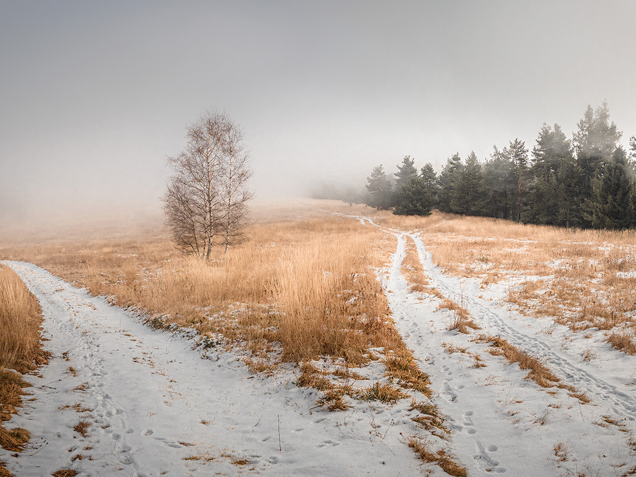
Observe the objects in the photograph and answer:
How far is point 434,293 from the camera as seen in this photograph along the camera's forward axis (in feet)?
35.4

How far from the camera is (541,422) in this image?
4.06 metres

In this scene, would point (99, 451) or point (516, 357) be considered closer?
point (99, 451)

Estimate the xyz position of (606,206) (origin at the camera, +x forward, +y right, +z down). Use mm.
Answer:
(26908, 24230, -2672)

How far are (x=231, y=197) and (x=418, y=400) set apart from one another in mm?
15758

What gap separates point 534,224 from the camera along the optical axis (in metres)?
36.3

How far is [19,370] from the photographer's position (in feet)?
19.9

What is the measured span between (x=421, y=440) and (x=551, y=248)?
18.2 metres

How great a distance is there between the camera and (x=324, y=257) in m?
14.5

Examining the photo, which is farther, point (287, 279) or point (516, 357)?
point (287, 279)

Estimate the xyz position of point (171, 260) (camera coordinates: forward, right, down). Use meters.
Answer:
(20.96, -8.33, 1.28)

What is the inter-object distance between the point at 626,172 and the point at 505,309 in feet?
92.5

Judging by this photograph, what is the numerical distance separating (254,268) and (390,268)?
6415 millimetres

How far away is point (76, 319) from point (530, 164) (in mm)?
45950

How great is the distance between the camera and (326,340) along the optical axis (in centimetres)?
657

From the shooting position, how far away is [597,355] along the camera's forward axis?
5839 mm

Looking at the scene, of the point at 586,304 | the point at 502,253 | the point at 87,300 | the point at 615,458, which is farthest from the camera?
the point at 502,253

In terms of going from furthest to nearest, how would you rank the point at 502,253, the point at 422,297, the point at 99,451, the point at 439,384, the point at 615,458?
the point at 502,253
the point at 422,297
the point at 439,384
the point at 99,451
the point at 615,458

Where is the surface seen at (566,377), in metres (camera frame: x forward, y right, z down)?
(5.23, 4.00, 2.23)

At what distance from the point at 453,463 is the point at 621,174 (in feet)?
111

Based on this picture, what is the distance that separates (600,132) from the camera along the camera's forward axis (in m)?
35.4

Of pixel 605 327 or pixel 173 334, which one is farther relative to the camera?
pixel 173 334

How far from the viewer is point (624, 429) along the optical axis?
3785mm
